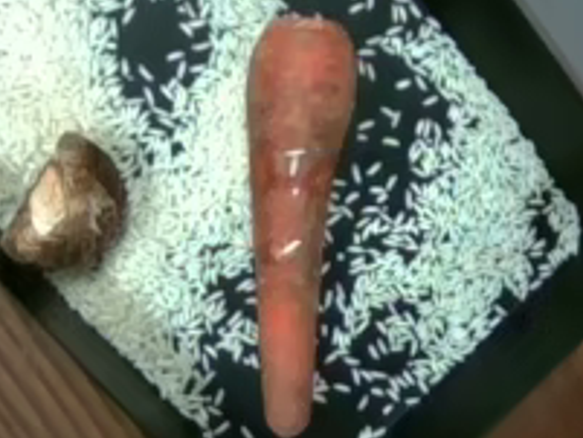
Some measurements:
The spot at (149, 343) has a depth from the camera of 335 mm.
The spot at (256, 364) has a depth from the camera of 343 mm.
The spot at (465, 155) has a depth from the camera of 357 mm.
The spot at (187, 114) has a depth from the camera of 335 mm.
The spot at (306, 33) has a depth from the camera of 311 mm.
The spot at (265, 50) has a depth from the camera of 314 mm.
